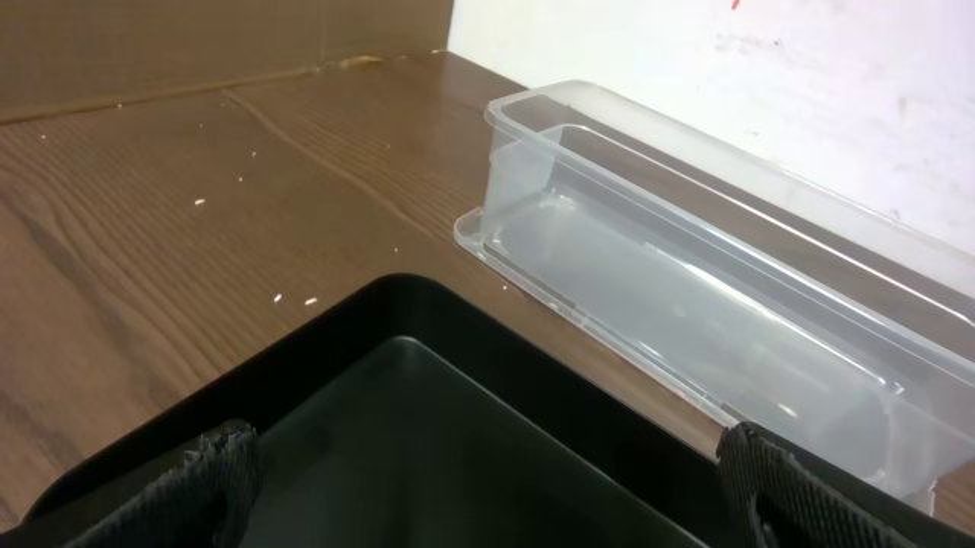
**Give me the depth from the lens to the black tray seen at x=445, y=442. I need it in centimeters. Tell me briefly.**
Estimated at 23.9 cm.

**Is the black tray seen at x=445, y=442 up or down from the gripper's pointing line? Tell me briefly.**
Shift down.

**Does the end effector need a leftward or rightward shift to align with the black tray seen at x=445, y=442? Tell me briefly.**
It's left for the black tray seen at x=445, y=442.

